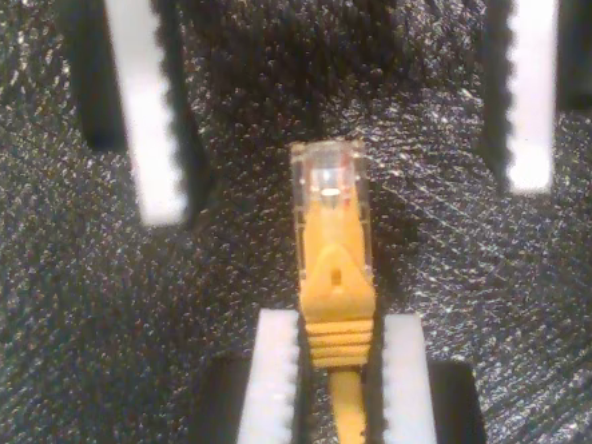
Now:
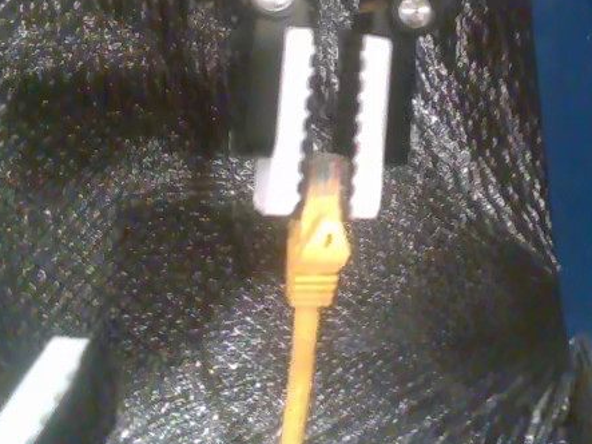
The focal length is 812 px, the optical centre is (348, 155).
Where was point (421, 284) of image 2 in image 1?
[585, 227]
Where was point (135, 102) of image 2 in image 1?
[215, 44]
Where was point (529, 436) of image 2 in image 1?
out of view
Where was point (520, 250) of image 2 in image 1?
out of view
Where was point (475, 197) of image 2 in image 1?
out of view
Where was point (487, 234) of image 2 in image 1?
out of view
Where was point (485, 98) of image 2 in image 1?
out of view
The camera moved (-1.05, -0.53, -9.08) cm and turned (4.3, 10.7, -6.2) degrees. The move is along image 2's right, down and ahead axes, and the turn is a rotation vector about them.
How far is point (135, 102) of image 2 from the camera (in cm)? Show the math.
Same point in image 1: (215, 44)
Lens distortion: small
With the camera's turn undone = (215, 44) rotated by (-4.3, -10.7, 6.2) degrees = (65, 79)
Disparity in x = 65 − 135 = -70 px
Pixels from centre = 65 − 348 = -283 px
Depth = (focal length × move right − pixels from centre × move ahead) ÷ disparity = (812 × (-1.05) − (-283) × (-9.08)) ÷ (-70) = (-852.6 − 2569.64) ÷ (-70) = -3422.24 ÷ (-70) = 48.9 cm
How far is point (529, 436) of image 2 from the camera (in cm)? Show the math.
Same point in image 1: out of view, so can't triangulate
Depth ≈ 50.9 cm
